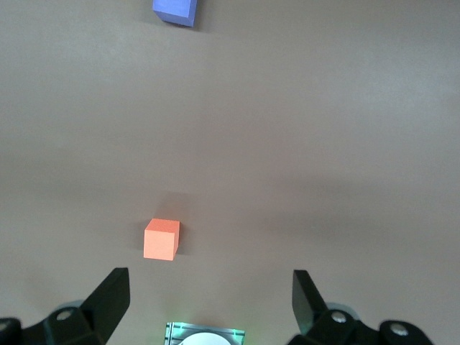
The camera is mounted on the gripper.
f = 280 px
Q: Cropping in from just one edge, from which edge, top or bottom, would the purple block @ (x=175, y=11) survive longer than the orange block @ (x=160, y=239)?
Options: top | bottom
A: bottom
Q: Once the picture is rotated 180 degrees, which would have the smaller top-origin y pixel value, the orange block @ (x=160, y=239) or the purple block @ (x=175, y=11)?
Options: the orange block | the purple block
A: the orange block
